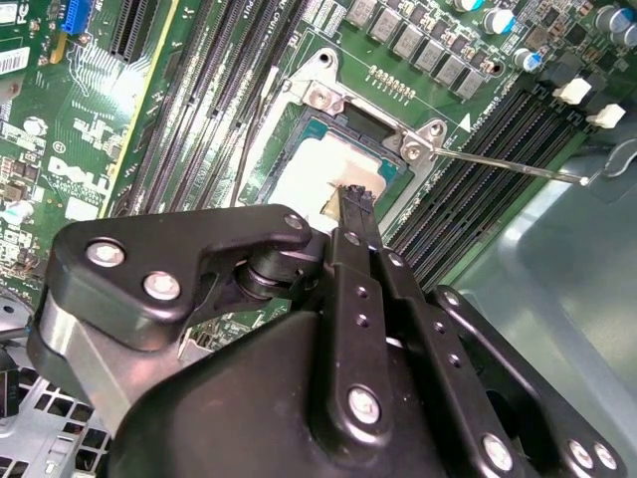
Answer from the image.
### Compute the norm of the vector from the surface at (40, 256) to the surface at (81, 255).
16.6 centimetres

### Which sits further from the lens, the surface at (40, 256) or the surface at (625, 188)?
the surface at (40, 256)

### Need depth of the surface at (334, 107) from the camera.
16.2 centimetres

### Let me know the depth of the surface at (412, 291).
11.3 centimetres

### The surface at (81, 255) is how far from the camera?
6.7 centimetres

